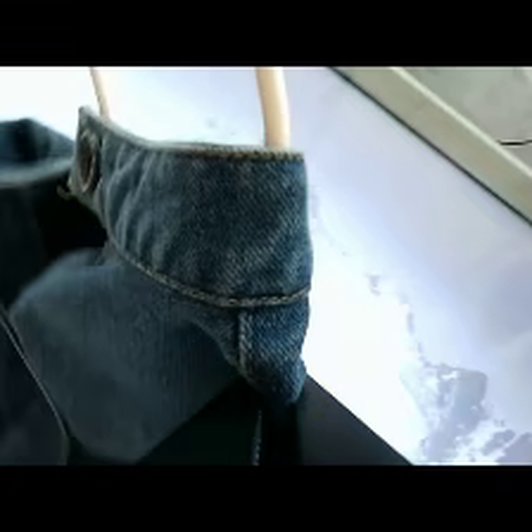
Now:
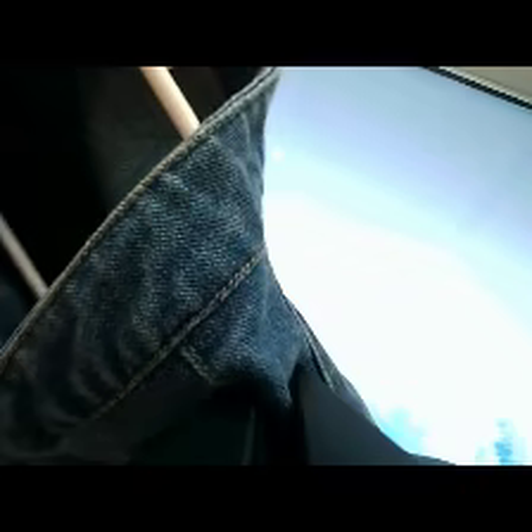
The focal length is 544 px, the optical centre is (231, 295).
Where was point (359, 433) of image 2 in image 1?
on the gripper
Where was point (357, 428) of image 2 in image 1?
on the gripper
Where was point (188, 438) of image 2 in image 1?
on the gripper
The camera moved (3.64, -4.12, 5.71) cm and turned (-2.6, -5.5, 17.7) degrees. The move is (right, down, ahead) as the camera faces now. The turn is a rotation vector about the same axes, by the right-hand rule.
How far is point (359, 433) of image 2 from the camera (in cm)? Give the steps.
Same point in image 1: it moves with the camera, so can't triangulate
Estimated depth ≈ 11.6 cm
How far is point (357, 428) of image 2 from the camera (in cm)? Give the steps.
Same point in image 1: it moves with the camera, so can't triangulate
Estimated depth ≈ 11.8 cm
